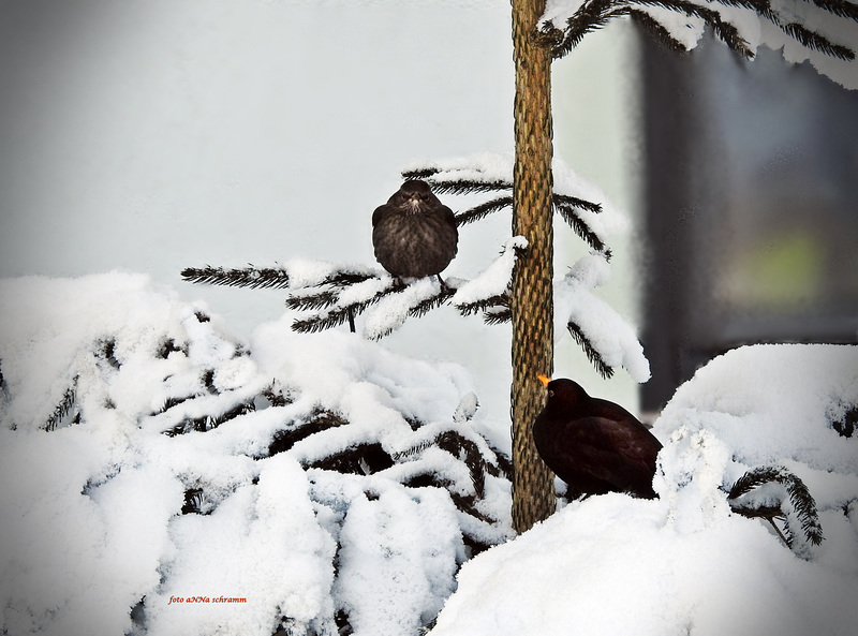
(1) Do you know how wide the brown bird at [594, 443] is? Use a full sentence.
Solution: The real width of the brown bird at [594, 443] is roughly 10.8 centimetres.
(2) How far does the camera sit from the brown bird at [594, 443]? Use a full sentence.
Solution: From the viewpoint of this photo, the brown bird at [594, 443] is 139.1 centimetres away.
